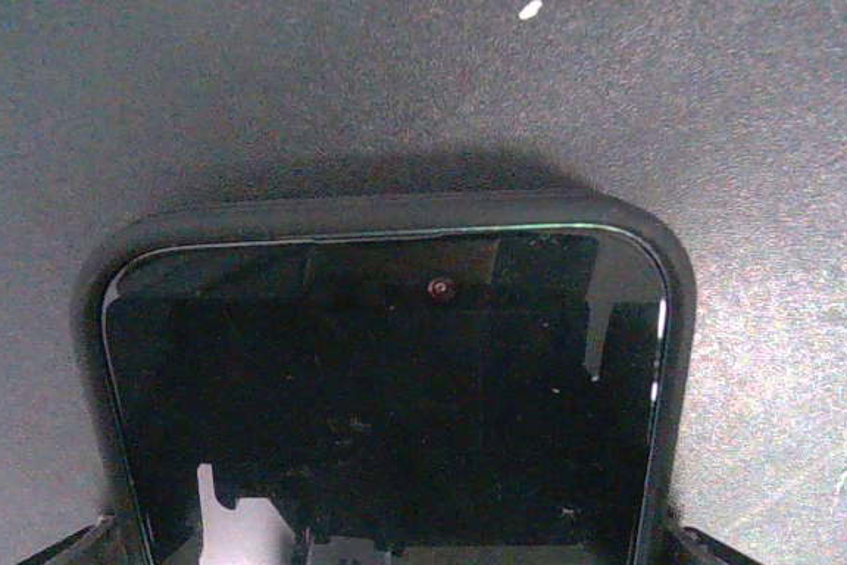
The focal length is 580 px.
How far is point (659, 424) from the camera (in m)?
0.08
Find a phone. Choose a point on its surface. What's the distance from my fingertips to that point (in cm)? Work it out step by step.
Where the fingertips would meet: pixel (390, 557), depth ≈ 9.6 cm
Phone: pixel (387, 415), depth ≈ 7.6 cm
Forward = object depth − fingertip depth = 7.6 − 9.6 = -2.0 cm
Right of the fingertips ≈ 0.0 cm
Down from the fingertips ≈ -2.5 cm
Total distance = √(forward² + right² + down²) = √((-2.0)² + 0.0² + (-2.5)²) = 3.2 cm
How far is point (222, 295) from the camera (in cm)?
7.1
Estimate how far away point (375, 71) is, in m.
0.07
